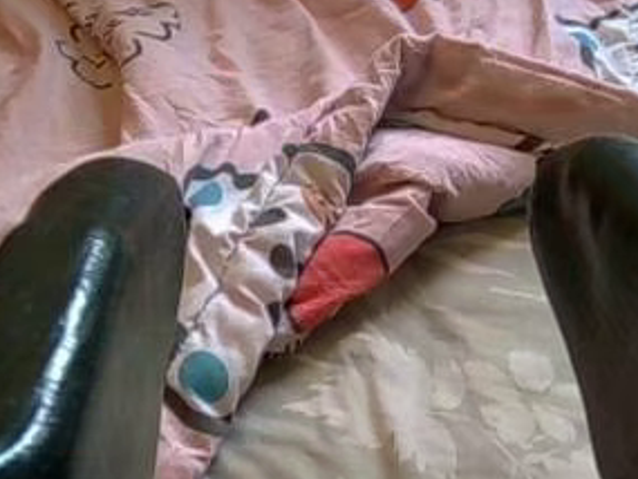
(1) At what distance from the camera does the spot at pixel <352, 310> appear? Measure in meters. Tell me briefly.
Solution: 0.557 meters from the camera.
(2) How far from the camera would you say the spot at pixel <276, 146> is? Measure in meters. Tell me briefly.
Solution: Roughly 0.599 meters.
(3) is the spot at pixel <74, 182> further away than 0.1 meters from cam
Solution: No
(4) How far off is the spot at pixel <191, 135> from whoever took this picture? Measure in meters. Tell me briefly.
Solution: About 0.601 meters.
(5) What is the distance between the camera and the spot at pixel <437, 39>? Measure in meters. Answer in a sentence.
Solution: Its depth is about 0.629 meters.
